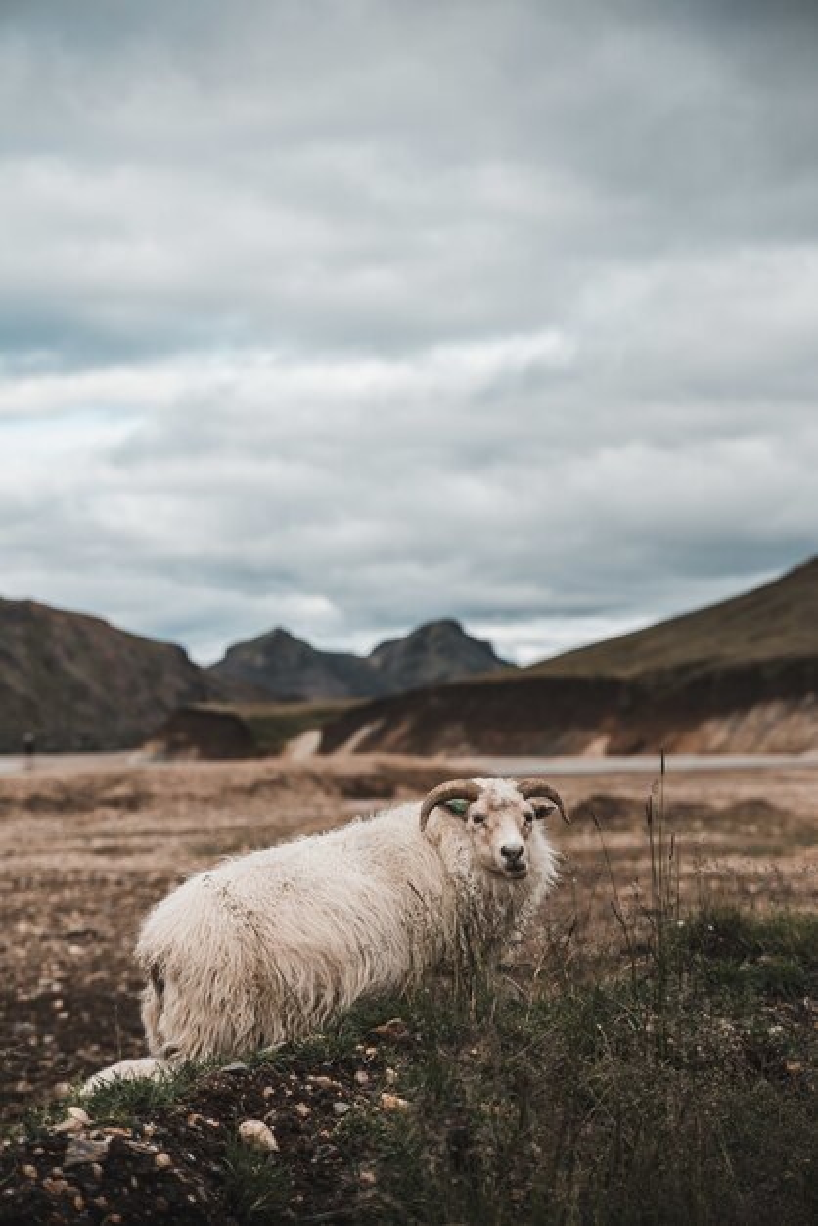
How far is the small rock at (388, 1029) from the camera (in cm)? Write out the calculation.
Edges: (371, 1031), (409, 1031)
Actual size ≈ 22.3 cm
Size in the image = 409 - 371 = 38 px
Focal length ≈ 1320 px
Depth = focal length × actual size / size in the image = 1320 × 22.3 / 38 = 774.6 cm
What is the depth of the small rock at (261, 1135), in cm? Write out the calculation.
Edges: (238, 1128), (278, 1146)
Actual size ≈ 20.4 cm
Size in the image = √((278 - 238)² + (1146 - 1128)²) = 44 px
Depth = focal length × actual size / size in the image = 1320 × 20.4 / 44 = 612.0 cm
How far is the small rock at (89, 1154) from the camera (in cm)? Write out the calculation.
Edges: (64, 1152), (108, 1152)
Actual size ≈ 18.1 cm
Size in the image = 108 - 64 = 44 px
Depth = focal length × actual size / size in the image = 1320 × 18.1 / 44 = 543.0 cm
